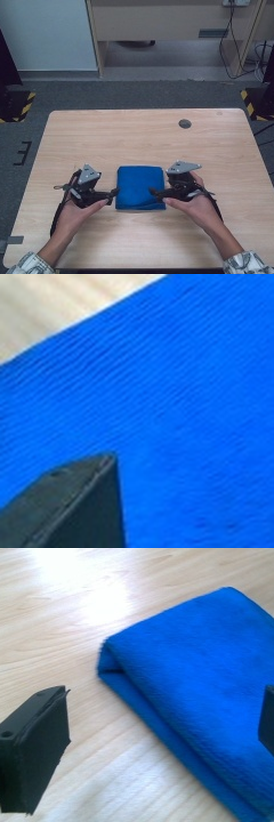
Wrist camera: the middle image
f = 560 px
(1) Which of these two is further from the camera: the folded blue cloth @ (267, 511), pixel (193, 392)?
Solution: Pixel (193, 392)
(2) Looking at this photo, is pixel (77, 526) or pixel (157, 416) farther from where the picture was taken?
Solution: Pixel (157, 416)
(3) Of pixel (137, 461) and pixel (259, 515), which has the smaller depth?
Solution: Pixel (259, 515)
(4) How far away from the viewer does pixel (239, 298) sit? Use m.
Solution: 0.191 m
(5) How far is the folded blue cloth @ (267, 511) from pixel (239, 298)? Use m.
Solution: 0.080 m
(6) Pixel (241, 377) is less than 0.4 m from camera, true? (yes/no)
Solution: Yes
(7) Please estimate how far pixel (259, 515) lies from pixel (157, 416). Use m.
Solution: 0.047 m
